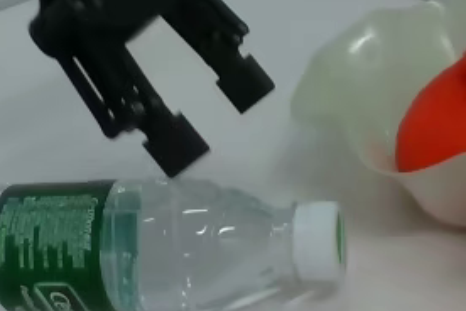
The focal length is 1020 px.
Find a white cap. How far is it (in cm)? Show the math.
Location: (319, 257)
Opposite edges: (319, 203), (319, 281)
Apparent size = 281 - 203 = 78 px
Physical size ≈ 3.1 cm
Distance = focal length × physical size / apparent size = 1020 × 3.1 / 78 = 40.5 cm
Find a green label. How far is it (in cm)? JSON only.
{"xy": [46, 229], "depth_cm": 43.6}
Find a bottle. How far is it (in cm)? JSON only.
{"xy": [113, 249], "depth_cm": 42.6}
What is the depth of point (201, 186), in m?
0.446
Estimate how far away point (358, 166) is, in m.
0.531
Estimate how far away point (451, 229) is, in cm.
46.4
